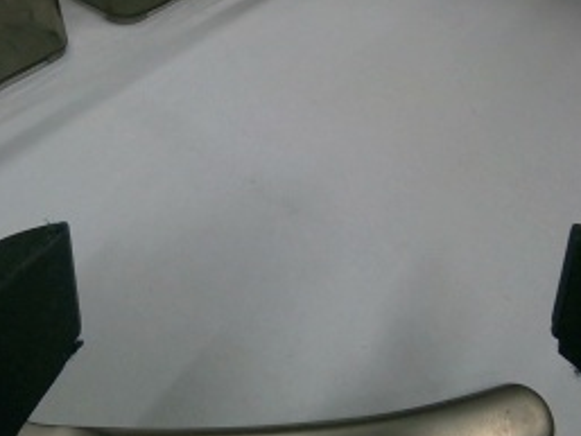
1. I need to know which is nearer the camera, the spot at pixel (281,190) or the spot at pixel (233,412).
the spot at pixel (233,412)
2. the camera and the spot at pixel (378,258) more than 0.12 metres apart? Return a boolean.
true
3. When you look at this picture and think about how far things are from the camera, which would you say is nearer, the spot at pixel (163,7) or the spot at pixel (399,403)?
the spot at pixel (399,403)
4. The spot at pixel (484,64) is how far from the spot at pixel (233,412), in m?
0.200 metres
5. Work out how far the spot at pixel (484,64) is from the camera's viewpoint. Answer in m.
0.238 metres
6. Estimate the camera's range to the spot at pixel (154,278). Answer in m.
0.141 metres
